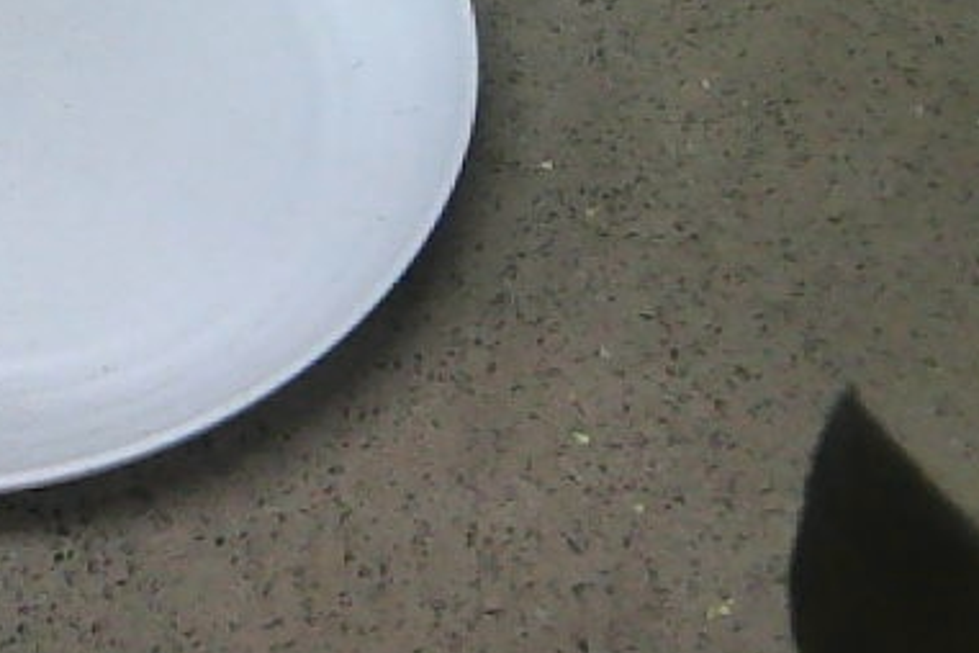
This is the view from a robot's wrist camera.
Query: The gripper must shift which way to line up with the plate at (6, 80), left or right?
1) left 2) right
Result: 1
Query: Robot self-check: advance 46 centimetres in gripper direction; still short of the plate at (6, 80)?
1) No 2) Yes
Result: 1
